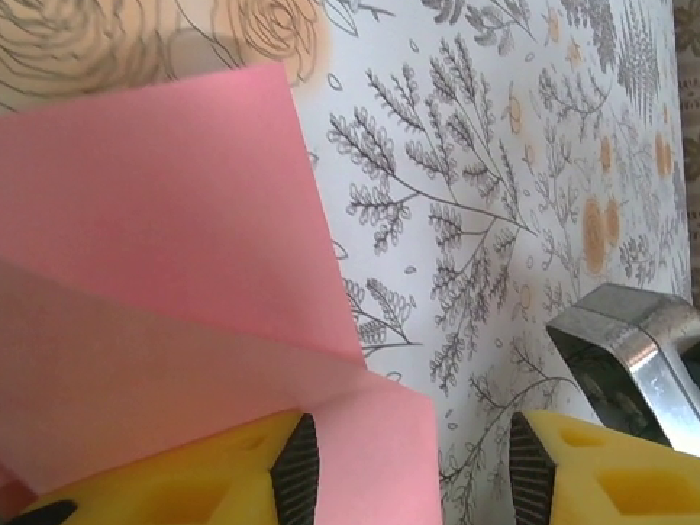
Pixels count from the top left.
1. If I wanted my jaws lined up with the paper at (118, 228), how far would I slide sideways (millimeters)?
Left 37 mm
